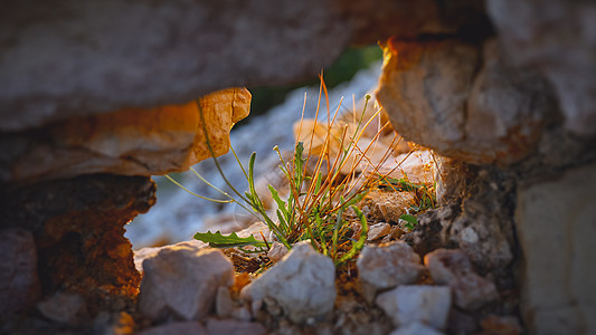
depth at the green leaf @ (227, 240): 0.655 meters
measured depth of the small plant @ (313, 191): 0.687 meters
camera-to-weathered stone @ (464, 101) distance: 0.496 meters
